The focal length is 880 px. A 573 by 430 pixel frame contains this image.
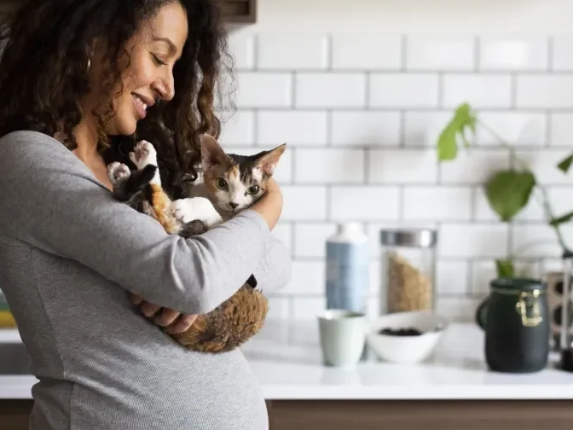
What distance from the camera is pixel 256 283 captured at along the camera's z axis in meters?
1.43

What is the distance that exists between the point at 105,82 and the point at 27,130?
0.45 feet

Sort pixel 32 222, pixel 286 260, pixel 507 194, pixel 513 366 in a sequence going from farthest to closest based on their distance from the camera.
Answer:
pixel 507 194 → pixel 513 366 → pixel 286 260 → pixel 32 222

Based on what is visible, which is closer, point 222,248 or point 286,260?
point 222,248

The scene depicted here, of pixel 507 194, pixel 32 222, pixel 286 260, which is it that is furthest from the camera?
pixel 507 194

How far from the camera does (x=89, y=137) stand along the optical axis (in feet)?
4.65

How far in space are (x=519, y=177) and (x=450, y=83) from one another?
0.31 m

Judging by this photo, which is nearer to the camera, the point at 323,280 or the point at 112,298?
the point at 112,298

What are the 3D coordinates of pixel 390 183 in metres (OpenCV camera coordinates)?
(0.28, -0.08, 2.33)

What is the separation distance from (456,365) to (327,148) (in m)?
0.69

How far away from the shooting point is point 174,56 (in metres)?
1.35

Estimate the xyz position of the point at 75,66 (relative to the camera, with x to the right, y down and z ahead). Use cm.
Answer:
(-31, -21, 127)

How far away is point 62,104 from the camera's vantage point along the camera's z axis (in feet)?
4.18

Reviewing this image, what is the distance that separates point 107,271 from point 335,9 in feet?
4.48

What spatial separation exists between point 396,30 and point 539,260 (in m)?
0.72

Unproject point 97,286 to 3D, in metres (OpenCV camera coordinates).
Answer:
(-0.26, 0.10, 1.21)

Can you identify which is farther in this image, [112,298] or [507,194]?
[507,194]

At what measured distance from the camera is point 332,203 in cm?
233

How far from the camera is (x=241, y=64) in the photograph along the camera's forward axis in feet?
7.48

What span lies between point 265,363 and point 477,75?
3.21 feet

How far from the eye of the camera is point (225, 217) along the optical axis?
150cm

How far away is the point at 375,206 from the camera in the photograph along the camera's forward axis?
7.65ft

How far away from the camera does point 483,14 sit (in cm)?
232
